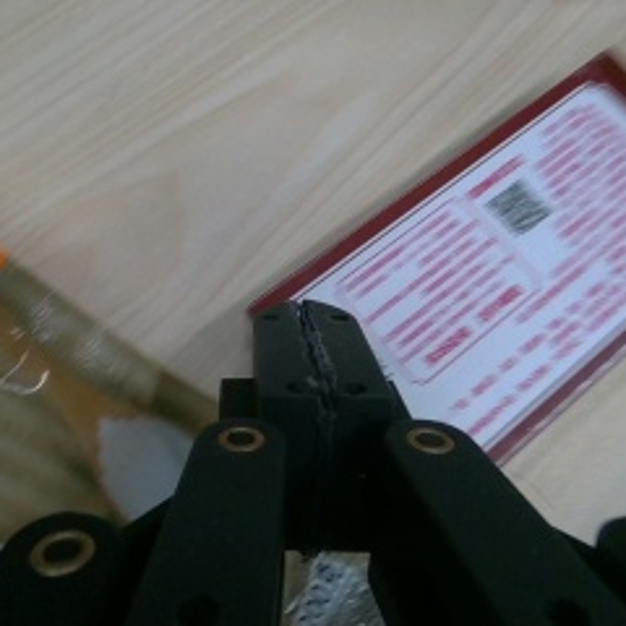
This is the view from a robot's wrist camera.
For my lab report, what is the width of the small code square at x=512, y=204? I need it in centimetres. It's about 1.4 cm across.
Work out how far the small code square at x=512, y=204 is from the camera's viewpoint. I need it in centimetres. Depth: 16.0 cm.
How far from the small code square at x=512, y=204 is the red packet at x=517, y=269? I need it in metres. Close to 0.020 m.
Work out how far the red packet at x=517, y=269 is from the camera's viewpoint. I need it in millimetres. Its depth is about 154 mm.
